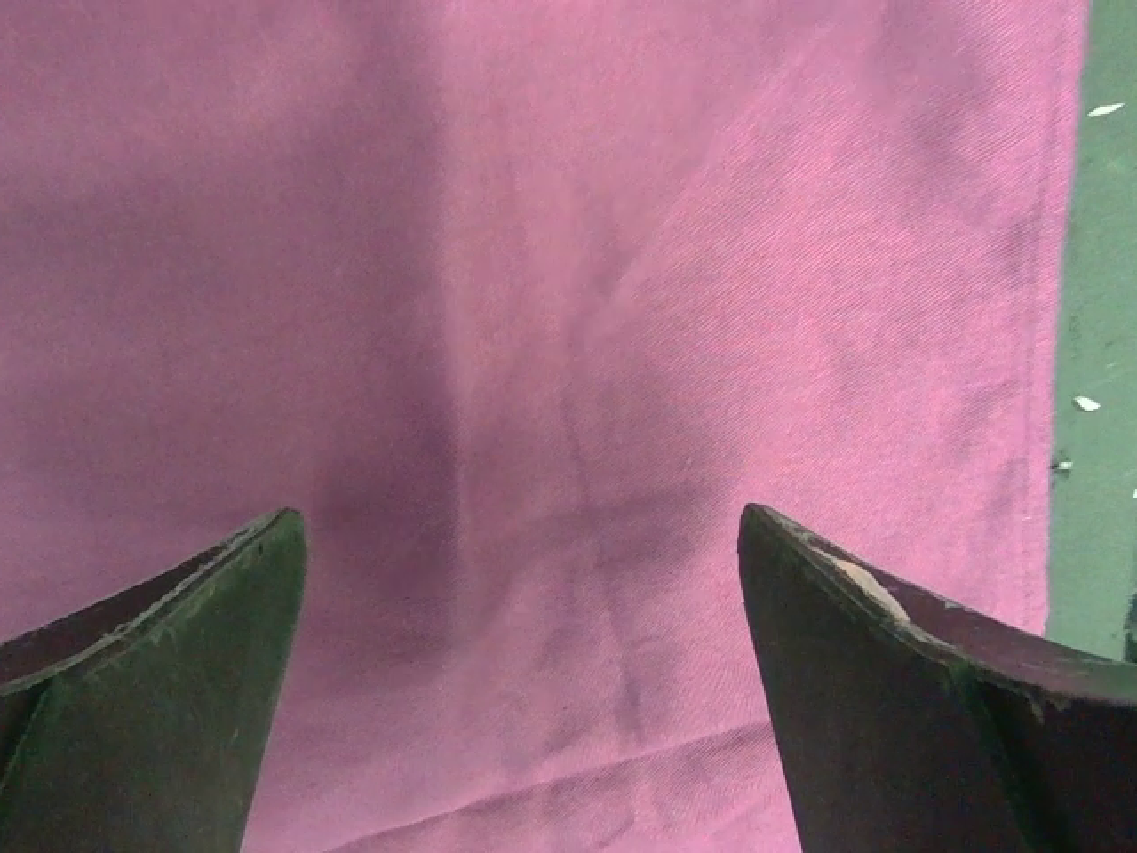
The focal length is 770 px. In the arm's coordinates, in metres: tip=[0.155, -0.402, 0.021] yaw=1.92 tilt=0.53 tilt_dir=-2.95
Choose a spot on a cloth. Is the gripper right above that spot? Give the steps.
Cloth: pixel (503, 279)
Spot straight below the gripper: (515, 502)
Offset right in the image ≈ -0.001 m
Offset up in the image ≈ 0.046 m
Image right, in the arm's axes = (cos(yaw), sin(yaw)) = (cos(1.92), sin(1.92)) = (-0.342, 0.940)
Image up, in the arm's axes = (-sin(yaw), cos(yaw)) = (-0.940, -0.342)
Move = offset right · image right + offset up · image up = -0.001 · (-0.342, 0.940) + 0.046 · (-0.940, -0.342) = (-0.043, -0.017) m
New position = tip + move = (0.155, -0.402) + (-0.043, -0.017) = (0.112, -0.419) m
Length of the move = √((-0.043)² + (-0.017)²) = 0.046 m
Lined up (within 0.02 m)? 0.046 ≥ 0.02, so no
